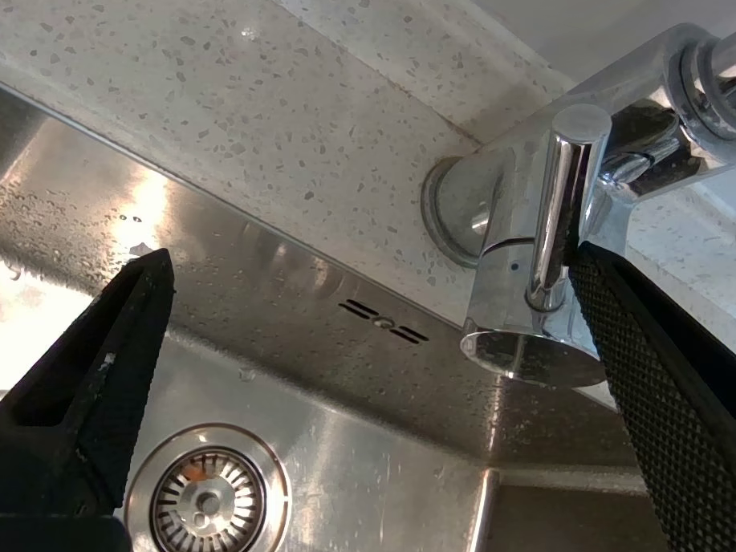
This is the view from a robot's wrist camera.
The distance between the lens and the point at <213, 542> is 376 mm.
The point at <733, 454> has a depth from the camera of 73 mm.
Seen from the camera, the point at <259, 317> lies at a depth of 322 mm.
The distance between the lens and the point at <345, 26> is 241 mm.
